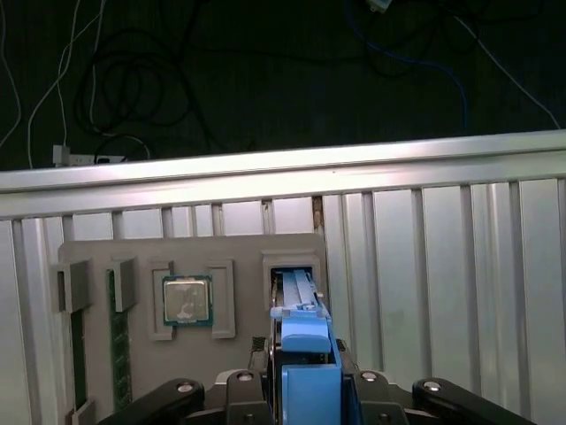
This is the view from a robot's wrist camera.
How far apart, point to point, are the processor chip at (187,301) and the green memory strip at (118,319)? [centimeters]
5
What's the processor chip at (187,301)'s width? [centimeters]
3
How far into the scene is the processor chip at (187,301), counting from the camera? [centimeters]
26
